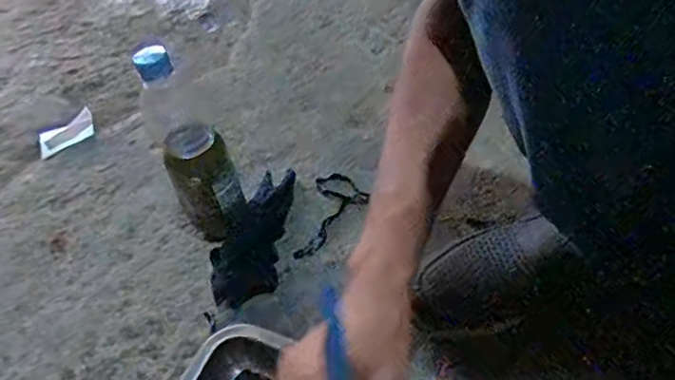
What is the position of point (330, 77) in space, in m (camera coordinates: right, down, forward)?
(-0.011, -0.173, 0.891)

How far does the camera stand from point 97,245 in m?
0.709

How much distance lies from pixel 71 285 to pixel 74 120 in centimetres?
30.1

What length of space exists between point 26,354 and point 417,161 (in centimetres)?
47.0

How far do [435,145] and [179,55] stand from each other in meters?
0.661

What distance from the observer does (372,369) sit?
1.243 feet

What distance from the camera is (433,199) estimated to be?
44.5 centimetres

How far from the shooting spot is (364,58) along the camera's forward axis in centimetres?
90.9

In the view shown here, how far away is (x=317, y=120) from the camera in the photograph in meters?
0.835

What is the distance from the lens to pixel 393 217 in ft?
1.416

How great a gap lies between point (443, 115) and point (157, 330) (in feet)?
1.275

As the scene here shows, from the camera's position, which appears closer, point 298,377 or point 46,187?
point 298,377

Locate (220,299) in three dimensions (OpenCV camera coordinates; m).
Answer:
(-0.130, 0.121, 0.642)

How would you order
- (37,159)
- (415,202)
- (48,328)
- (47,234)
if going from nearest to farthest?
(415,202), (48,328), (47,234), (37,159)

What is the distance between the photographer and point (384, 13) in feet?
3.179

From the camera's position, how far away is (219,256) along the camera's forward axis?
663mm

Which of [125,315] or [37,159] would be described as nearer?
[125,315]

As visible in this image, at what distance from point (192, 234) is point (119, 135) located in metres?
0.241

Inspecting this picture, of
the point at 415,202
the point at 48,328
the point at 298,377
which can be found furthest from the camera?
the point at 48,328

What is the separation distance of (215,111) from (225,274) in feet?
0.966

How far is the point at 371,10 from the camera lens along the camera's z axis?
3.225ft

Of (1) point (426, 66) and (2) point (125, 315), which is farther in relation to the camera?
(2) point (125, 315)

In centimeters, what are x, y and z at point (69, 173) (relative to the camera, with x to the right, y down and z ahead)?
(-36.6, -2.3, 79.6)
